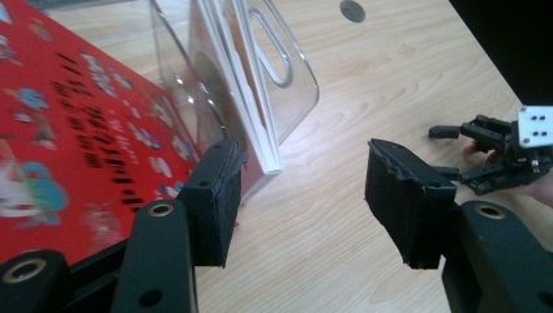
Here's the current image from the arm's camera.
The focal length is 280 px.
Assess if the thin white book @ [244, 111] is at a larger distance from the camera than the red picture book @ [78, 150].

yes

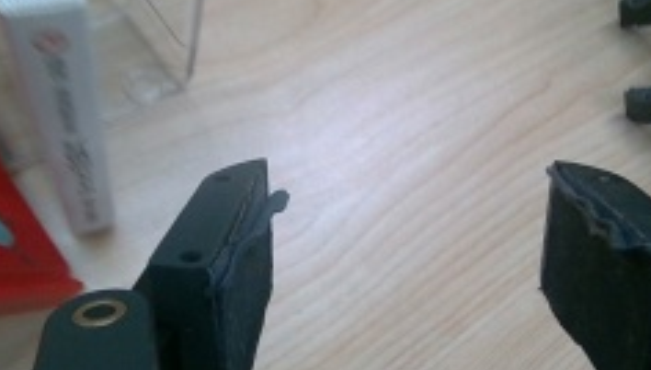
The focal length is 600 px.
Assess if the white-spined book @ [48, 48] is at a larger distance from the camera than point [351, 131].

no

